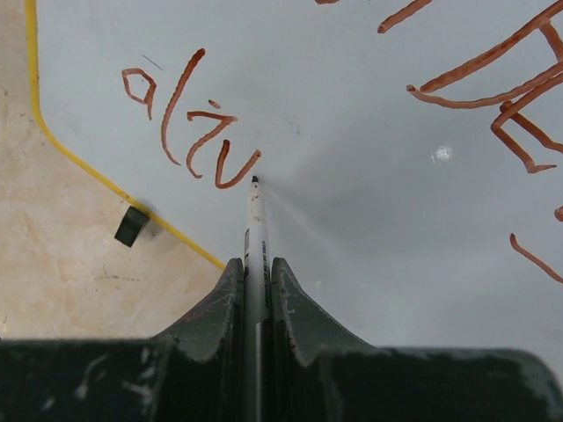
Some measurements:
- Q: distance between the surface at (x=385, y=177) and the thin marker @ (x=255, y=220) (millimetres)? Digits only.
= 57
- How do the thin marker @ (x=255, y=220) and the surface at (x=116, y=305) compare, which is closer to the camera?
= thin marker @ (x=255, y=220)
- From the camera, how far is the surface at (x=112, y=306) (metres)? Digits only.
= 0.276
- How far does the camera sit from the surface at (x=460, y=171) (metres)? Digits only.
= 0.146
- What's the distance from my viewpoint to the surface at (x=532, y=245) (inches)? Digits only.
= 6.1
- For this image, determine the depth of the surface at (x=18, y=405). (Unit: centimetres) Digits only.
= 3.0
